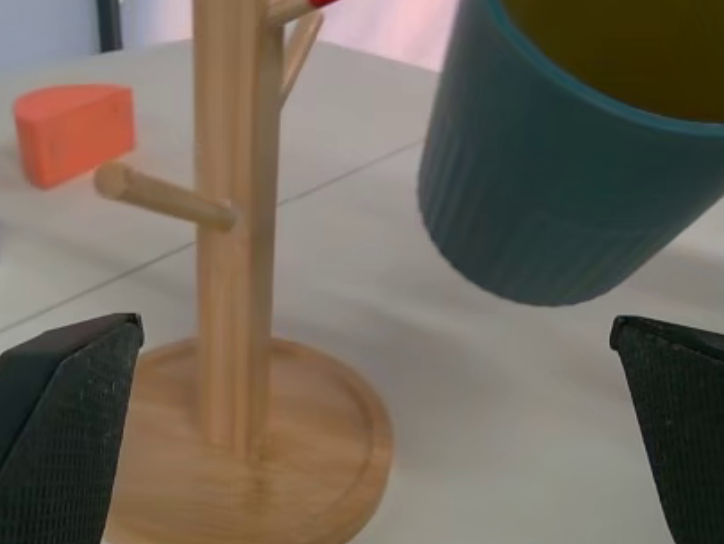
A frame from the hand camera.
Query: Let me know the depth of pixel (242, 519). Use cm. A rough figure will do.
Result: about 25 centimetres
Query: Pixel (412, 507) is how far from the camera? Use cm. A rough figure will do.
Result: about 28 centimetres
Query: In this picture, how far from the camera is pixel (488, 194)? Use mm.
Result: about 173 millimetres
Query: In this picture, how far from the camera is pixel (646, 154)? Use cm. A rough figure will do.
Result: about 14 centimetres
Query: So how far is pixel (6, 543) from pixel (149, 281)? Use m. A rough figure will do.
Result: about 0.33 metres
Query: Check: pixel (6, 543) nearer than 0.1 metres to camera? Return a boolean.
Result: true
